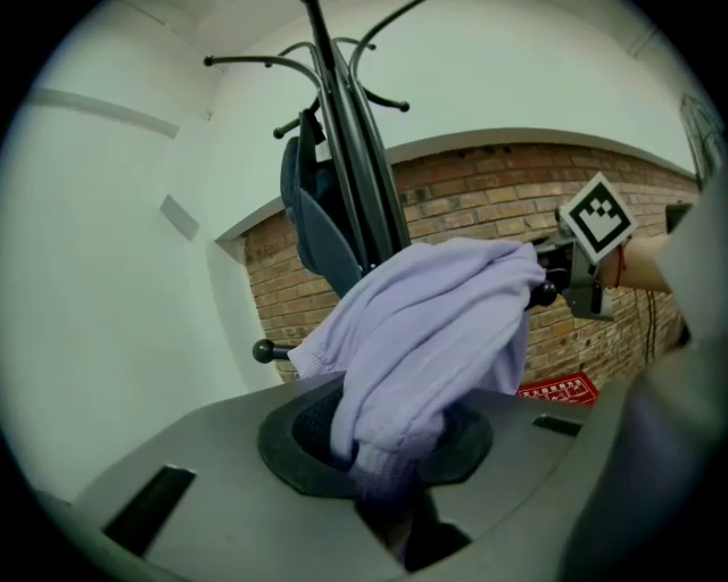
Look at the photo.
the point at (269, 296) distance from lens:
761 millimeters.
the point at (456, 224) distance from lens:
505 millimeters.
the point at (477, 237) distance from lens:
493 millimeters.
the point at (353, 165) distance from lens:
147 millimeters.
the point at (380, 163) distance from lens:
148 millimeters.
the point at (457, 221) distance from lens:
503 millimeters.
